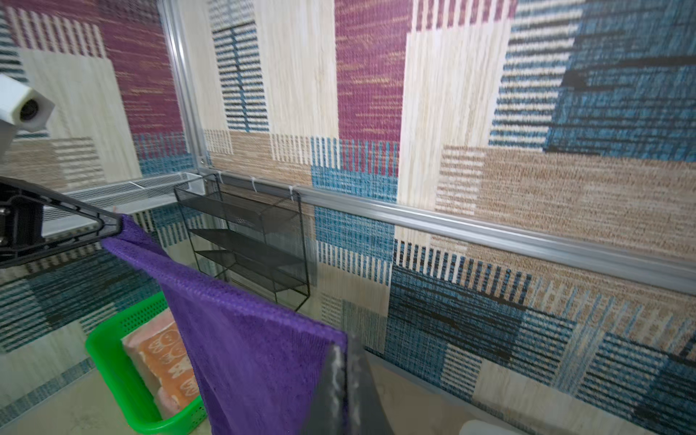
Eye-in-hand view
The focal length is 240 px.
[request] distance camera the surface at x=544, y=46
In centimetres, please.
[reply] 31.2 centimetres
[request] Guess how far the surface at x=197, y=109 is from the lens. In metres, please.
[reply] 0.719 metres
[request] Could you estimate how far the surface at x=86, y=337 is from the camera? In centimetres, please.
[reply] 62.3 centimetres
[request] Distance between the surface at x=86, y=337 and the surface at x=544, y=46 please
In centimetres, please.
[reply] 108.5 centimetres
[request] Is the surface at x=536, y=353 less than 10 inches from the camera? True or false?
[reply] false
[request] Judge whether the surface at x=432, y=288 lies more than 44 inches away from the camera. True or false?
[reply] false
